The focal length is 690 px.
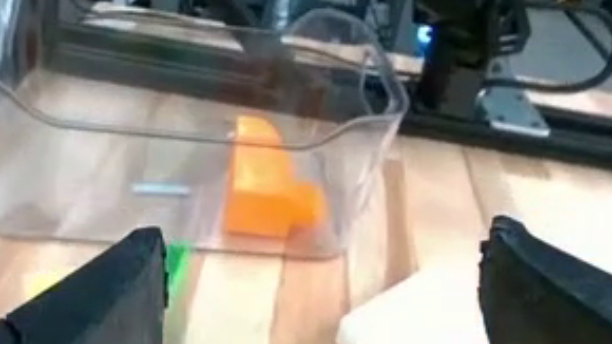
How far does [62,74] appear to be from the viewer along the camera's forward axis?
0.557 m

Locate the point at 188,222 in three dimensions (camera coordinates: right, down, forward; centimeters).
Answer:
(-6.9, 2.9, 40.0)

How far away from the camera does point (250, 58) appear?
555 mm

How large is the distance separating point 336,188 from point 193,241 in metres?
0.092

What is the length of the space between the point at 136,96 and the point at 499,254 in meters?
0.500

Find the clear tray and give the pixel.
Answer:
[53,134]

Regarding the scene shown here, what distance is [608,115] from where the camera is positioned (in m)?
0.672

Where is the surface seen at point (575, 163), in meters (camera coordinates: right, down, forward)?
(0.228, -0.008, 0.597)

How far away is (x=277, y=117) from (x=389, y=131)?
21.1 cm

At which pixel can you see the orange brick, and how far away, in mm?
(271, 195), 394 mm

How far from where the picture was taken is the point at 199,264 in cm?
40.3

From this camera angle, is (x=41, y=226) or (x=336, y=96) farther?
(x=336, y=96)

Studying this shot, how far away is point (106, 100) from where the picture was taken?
548 millimetres

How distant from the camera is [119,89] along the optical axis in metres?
0.564

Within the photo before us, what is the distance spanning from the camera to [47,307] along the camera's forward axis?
0.075m

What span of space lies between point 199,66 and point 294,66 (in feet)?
0.257

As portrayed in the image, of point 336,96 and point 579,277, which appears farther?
point 336,96

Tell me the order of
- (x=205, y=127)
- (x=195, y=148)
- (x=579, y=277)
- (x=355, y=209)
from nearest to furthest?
(x=579, y=277) → (x=195, y=148) → (x=355, y=209) → (x=205, y=127)

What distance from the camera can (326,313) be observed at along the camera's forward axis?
1.272 feet
